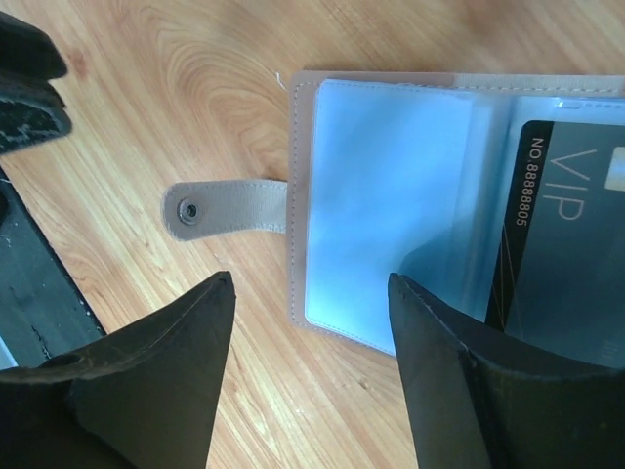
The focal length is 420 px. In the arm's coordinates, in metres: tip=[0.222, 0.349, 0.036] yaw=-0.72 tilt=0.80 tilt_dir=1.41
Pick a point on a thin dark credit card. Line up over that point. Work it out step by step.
Thin dark credit card: at (610, 293)
Going straight down, the gripper lands at: (322, 268)
Error right in the image ≈ 0.093 m
Error up in the image ≈ 0.008 m, ignoring height (the point only appears below the landing spot because of the viewpoint)
Image right, in the arm's axes = (cos(yaw), sin(yaw)) = (cos(-0.72), sin(-0.72)) = (0.752, -0.659)
Image up, in the arm's axes = (-sin(yaw), cos(yaw)) = (0.659, 0.752)
Move = error right × image right + error up × image up = 0.093 × (0.752, -0.659) + 0.008 × (0.659, 0.752) = (0.075, -0.055) m
Goal = tip + move = (0.222, 0.349) + (0.075, -0.055) = (0.297, 0.294) m
Length of the move = √(0.075² + (-0.055)²) = 0.093 m
Already lined up (within 0.02 m)? 0.093 ≥ 0.02, so no
